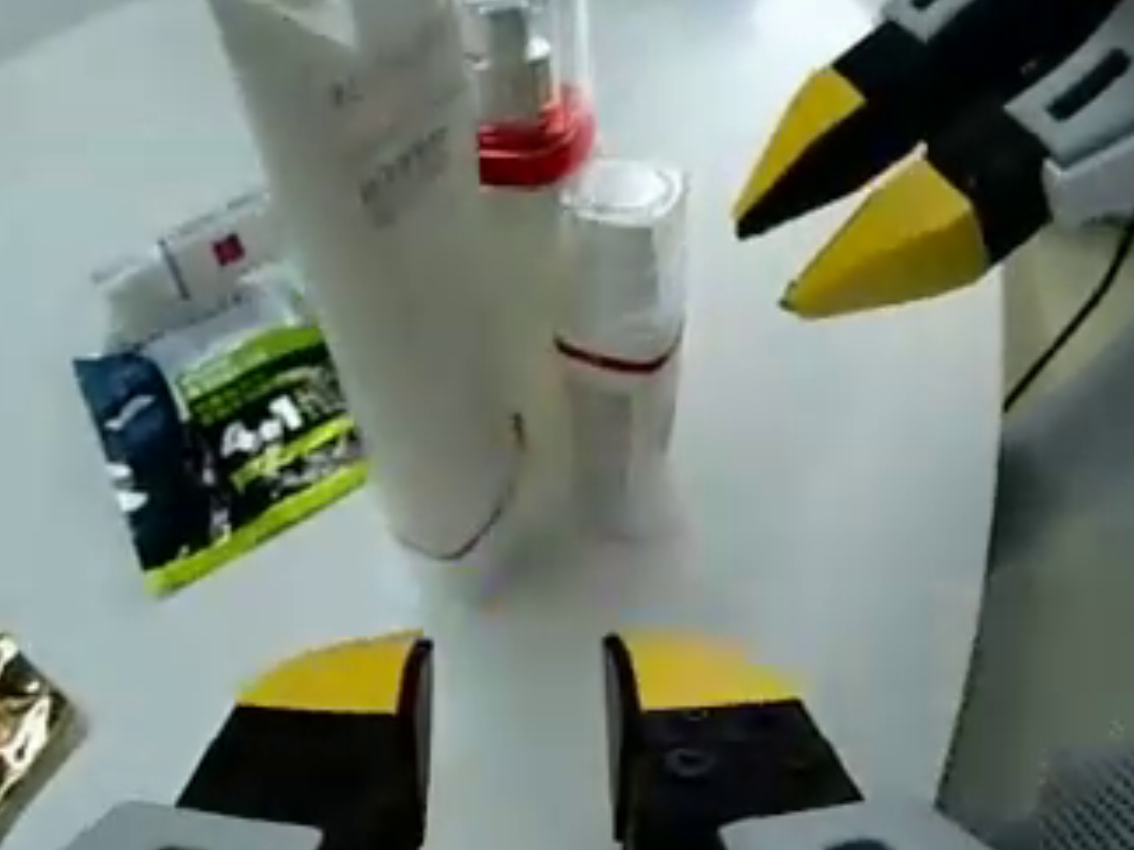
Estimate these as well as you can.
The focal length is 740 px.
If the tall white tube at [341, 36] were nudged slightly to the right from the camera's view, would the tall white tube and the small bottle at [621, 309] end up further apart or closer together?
Closer together.
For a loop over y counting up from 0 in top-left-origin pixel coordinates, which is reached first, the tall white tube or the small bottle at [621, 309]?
The tall white tube.
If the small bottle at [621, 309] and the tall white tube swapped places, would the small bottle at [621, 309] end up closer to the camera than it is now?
Yes.
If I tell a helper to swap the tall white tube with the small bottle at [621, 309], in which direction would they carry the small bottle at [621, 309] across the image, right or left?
Left.
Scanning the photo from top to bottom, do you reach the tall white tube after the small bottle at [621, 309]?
No.
